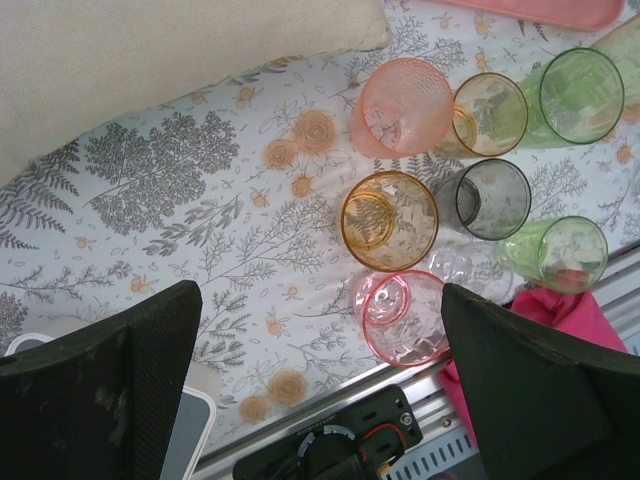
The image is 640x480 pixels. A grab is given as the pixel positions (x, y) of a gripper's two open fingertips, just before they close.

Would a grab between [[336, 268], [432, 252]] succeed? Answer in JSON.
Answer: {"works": true}

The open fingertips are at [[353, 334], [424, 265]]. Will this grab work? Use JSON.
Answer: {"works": true}

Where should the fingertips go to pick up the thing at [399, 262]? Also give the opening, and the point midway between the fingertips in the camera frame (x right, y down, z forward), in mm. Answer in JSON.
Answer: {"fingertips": [[341, 272], [436, 260]], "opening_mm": 89, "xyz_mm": [66, 23, 352]}

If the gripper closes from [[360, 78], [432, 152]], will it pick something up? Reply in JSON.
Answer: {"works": true}

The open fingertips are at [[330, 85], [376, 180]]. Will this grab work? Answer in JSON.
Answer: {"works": false, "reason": "slips"}

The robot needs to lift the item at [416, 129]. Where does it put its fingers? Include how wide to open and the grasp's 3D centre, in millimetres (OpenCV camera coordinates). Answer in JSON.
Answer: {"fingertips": [[366, 72], [427, 157]], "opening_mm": 90, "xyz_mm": [71, -109, 339]}

